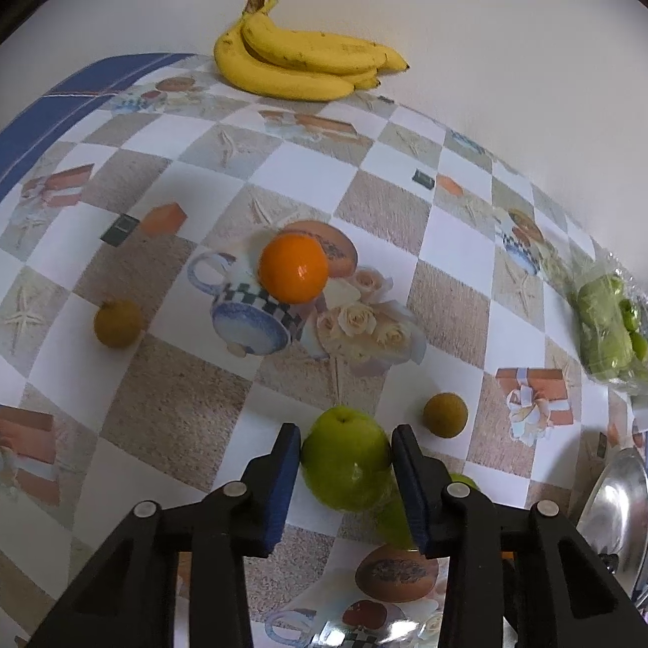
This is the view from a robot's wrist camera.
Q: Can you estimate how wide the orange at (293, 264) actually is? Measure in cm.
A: 3.5 cm
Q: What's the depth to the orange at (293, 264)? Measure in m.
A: The depth is 0.139 m.
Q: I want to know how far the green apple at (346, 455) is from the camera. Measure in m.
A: Close to 0.108 m.
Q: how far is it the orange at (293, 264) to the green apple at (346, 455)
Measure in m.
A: roughly 0.089 m
